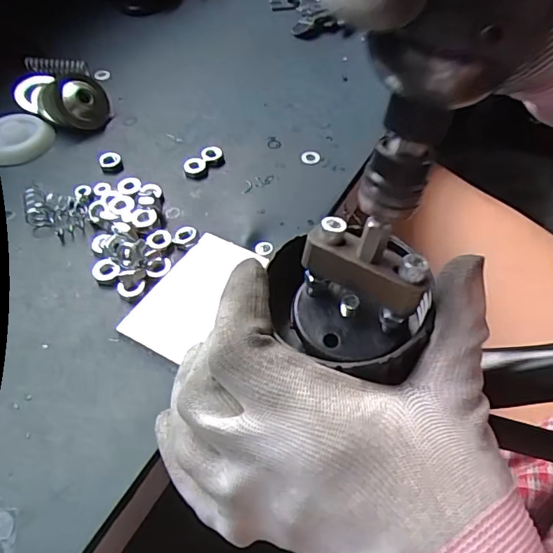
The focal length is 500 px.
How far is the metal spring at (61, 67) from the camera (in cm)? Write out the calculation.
Edges: (24, 64), (89, 68)
Actual size: about 5.1 cm
Apparent size = sqrt((89 - 24)^2 + (68 - 64)^2) = 65 px
Depth = focal length * actual size / apparent size = 500 * 5.1 / 65 = 39.2 cm
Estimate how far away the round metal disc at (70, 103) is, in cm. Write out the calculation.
Edges: (37, 103), (110, 103)
Actual size: about 5.1 cm
Apparent size = 110 - 37 = 73 px
Depth = focal length * actual size / apparent size = 500 * 5.1 / 73 = 34.9 cm
